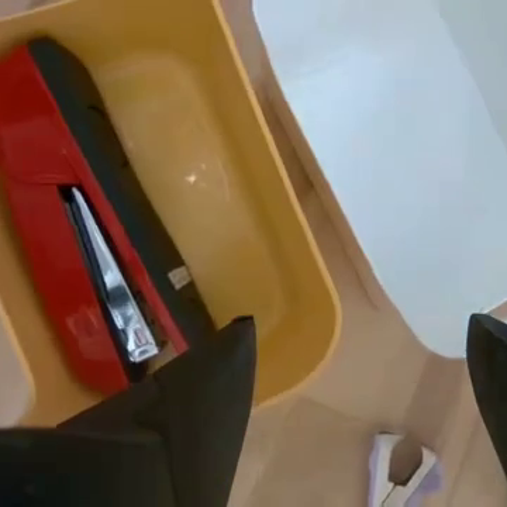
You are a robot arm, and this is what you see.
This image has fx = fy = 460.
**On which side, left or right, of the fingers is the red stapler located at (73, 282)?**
left

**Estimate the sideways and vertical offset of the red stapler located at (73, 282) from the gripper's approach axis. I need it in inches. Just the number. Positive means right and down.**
(-5.2, 1.3)

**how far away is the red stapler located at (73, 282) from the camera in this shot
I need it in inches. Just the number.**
8.7

